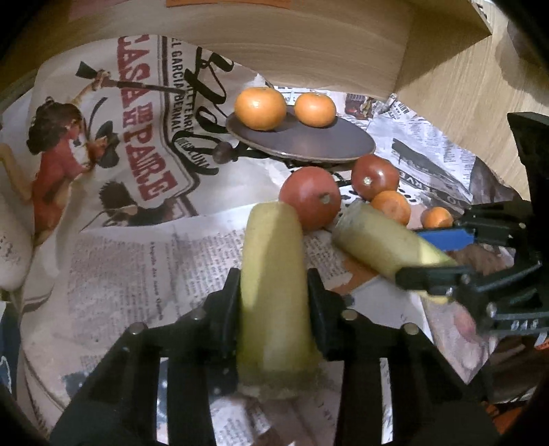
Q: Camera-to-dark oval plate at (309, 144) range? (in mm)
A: ~250 mm
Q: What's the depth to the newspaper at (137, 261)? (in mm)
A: ~118 mm
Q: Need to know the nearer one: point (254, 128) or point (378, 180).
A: point (378, 180)
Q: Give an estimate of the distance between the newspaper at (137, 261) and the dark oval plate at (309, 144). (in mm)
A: ~226 mm
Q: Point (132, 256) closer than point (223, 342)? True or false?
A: false
